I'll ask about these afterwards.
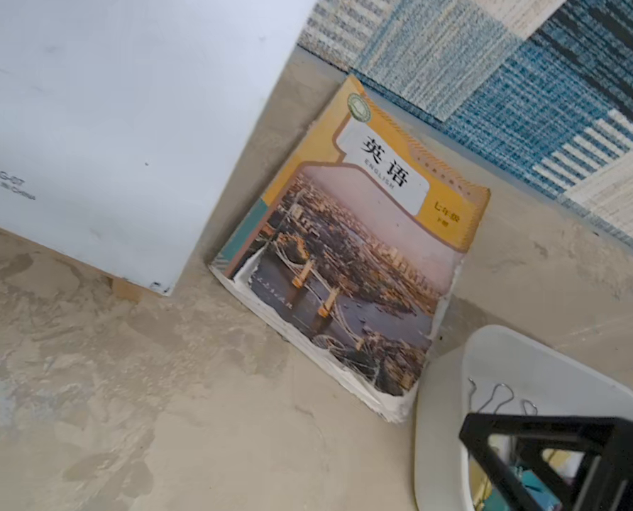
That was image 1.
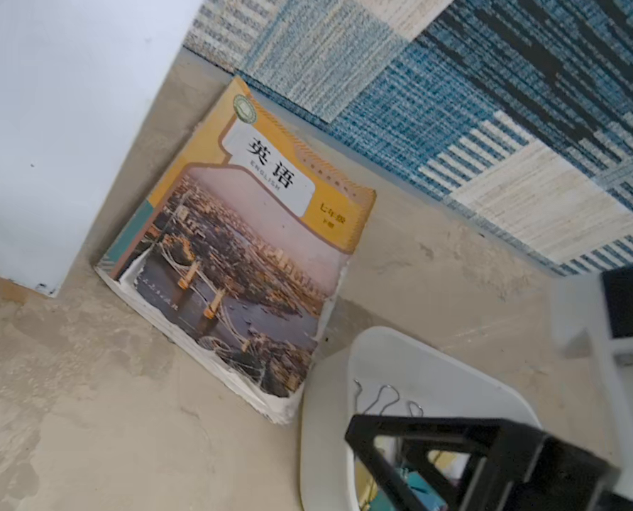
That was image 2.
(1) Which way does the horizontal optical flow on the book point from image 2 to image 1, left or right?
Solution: right
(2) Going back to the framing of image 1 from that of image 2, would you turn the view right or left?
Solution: left
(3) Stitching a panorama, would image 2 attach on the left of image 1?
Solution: no
